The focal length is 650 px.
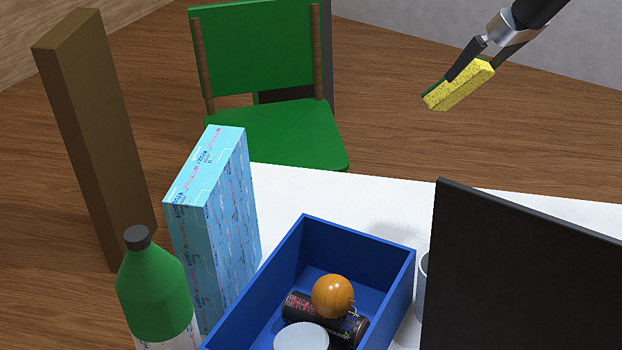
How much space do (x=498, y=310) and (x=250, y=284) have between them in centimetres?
41.0

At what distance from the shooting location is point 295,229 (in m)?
1.050

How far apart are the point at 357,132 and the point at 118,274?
7.107ft

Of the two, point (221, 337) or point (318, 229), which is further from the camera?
point (318, 229)

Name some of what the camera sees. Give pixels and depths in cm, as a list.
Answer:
- box [215,222]: 90.5 cm
- sponge [458,86]: 101.8 cm
- bottle [155,296]: 79.6 cm
- can [337,328]: 98.0 cm

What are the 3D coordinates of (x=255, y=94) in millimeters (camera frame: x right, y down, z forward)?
(-240, -344, 2777)

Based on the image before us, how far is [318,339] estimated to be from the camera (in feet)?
3.052

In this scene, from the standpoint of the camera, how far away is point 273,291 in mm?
1039

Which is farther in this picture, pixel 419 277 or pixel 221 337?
pixel 419 277

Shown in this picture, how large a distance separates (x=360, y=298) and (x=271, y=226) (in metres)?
0.243

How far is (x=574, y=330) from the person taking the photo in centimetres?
61.9

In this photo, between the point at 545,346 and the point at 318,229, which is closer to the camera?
the point at 545,346

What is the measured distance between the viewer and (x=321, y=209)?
1259 millimetres

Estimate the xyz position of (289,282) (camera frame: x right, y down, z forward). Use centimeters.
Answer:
(-3.6, 18.2, 109.1)

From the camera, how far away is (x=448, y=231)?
0.641 m

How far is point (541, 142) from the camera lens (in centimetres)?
278.8

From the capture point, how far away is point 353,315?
988mm

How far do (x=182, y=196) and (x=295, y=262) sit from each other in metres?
0.287
